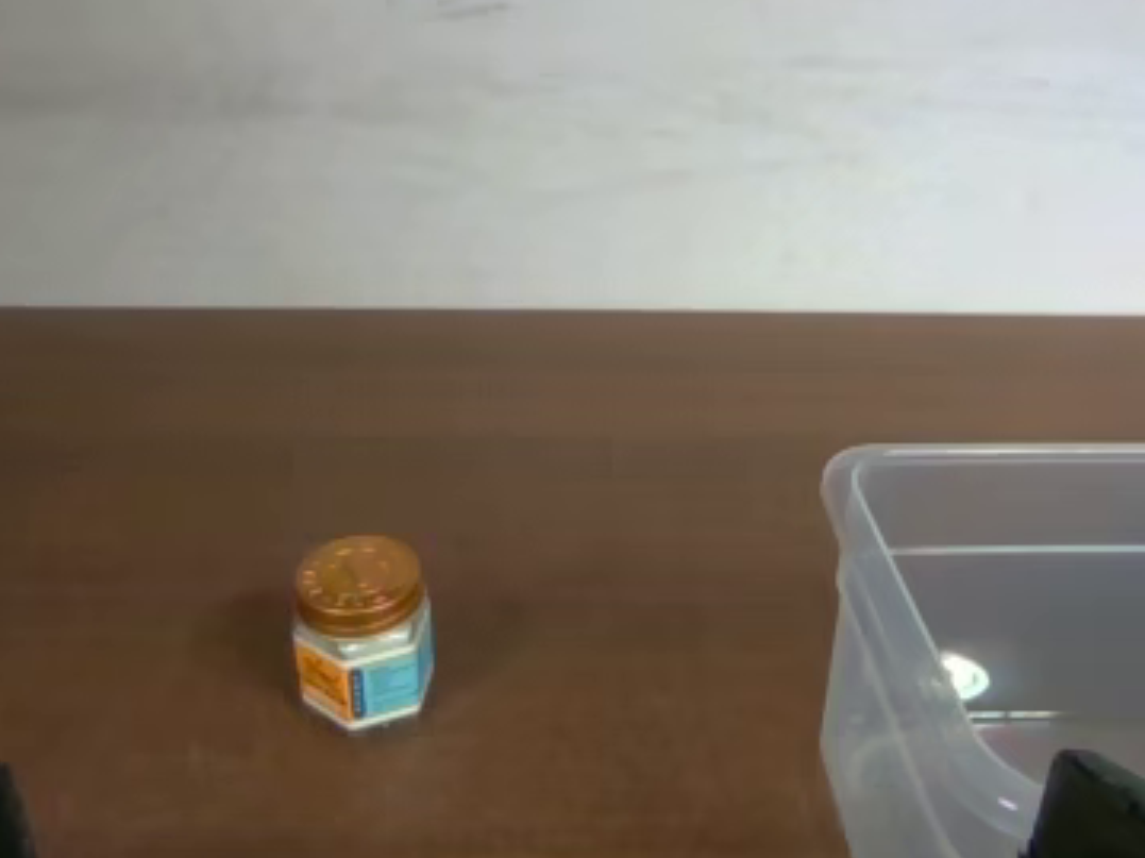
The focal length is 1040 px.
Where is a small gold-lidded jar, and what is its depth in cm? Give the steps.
Location: (365, 607)
Endpoints: (363, 537), (363, 728)
Size in the image = 728 - 537 = 191 px
Physical size ≈ 6.1 cm
Depth = focal length × physical size / size in the image = 1040 × 6.1 / 191 = 33.2 cm
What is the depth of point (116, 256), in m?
0.621
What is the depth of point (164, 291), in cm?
63.4
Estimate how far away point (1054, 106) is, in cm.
58.2
